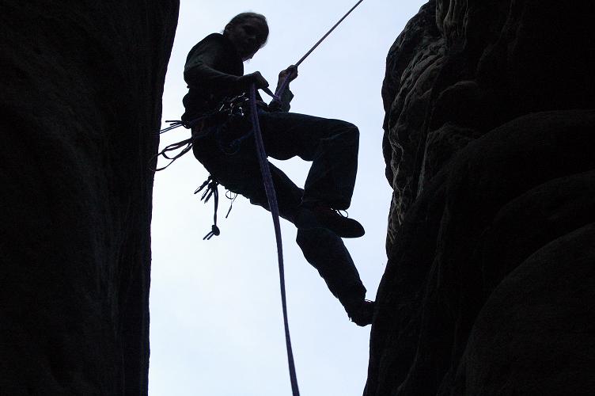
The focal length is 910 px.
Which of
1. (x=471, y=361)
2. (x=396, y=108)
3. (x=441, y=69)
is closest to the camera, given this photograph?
(x=471, y=361)

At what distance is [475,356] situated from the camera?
10.4ft

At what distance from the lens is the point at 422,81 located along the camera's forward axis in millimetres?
7133

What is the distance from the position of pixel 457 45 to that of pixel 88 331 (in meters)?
3.84

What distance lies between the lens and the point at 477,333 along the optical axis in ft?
10.7

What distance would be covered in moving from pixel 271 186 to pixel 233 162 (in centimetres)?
141

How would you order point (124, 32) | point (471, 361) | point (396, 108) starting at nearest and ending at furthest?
point (471, 361) → point (124, 32) → point (396, 108)

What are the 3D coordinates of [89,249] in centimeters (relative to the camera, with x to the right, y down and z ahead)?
(-83, 21, 361)

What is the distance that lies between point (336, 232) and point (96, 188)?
2025 mm

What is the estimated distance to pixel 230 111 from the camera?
6492mm

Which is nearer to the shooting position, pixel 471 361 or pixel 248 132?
pixel 471 361

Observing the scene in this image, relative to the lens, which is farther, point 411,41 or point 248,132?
point 411,41

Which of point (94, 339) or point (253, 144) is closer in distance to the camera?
point (94, 339)

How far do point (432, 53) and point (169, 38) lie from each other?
2456 millimetres

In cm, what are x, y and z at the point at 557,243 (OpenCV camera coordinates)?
(93, 16, 325)

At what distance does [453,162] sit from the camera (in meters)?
4.59

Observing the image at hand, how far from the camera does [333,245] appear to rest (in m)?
5.39

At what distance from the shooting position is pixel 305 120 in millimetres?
6348

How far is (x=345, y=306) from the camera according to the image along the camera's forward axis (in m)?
5.30

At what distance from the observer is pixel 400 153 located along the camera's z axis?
7438mm

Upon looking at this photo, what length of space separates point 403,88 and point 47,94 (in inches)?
166

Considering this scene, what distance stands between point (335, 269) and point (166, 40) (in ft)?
6.43

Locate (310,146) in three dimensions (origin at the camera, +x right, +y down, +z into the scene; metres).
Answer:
(0.09, -0.36, 6.29)
